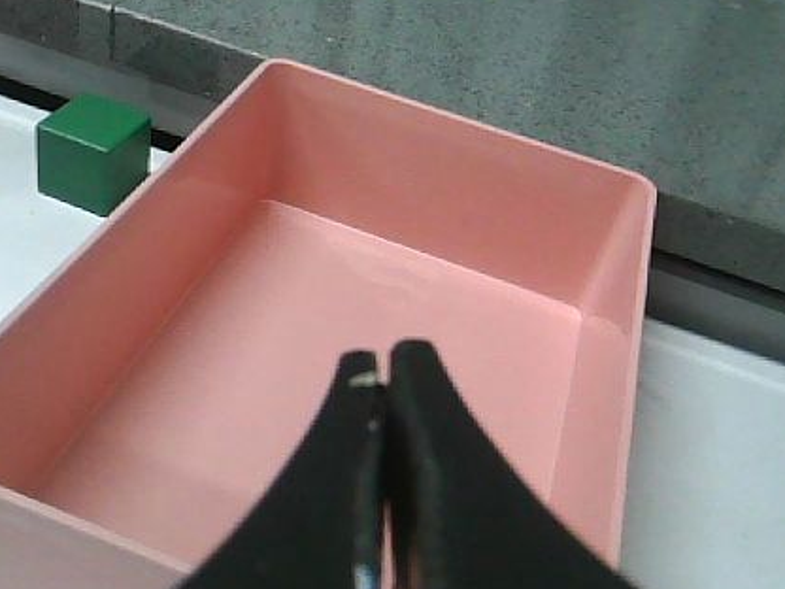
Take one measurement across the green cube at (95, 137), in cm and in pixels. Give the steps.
Real span ≈ 6.9 cm
Edge pixels: (75, 205), (107, 98)
Apparent span = sqrt((107 - 75)^2 + (205 - 98)^2) = 112 px
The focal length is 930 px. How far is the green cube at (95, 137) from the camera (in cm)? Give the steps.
Distance = focal length * real span / apparent span = 930 * 6.9 / 112 = 57.3 cm
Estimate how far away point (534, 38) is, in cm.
68.3
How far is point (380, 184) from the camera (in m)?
0.572
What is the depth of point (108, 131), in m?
0.557
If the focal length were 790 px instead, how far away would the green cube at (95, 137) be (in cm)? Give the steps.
Distance = focal length * real span / apparent span = 790 * 6.9 / 112 = 48.7 cm
